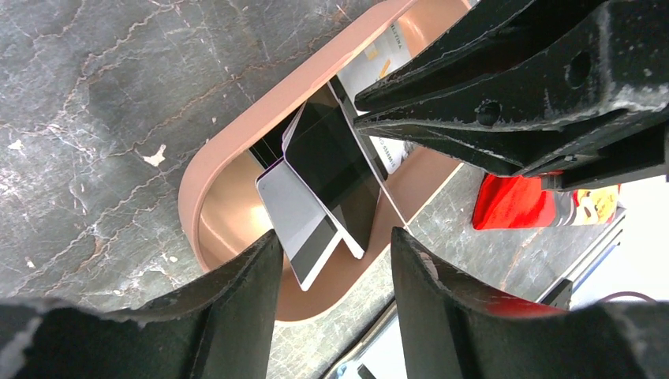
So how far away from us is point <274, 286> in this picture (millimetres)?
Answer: 123 mm
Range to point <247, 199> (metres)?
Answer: 0.177 m
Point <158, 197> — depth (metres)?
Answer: 0.158 m
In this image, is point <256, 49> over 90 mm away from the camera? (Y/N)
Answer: Y
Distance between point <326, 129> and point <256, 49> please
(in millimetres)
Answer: 54 mm
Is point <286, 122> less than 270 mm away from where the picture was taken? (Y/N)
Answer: Y
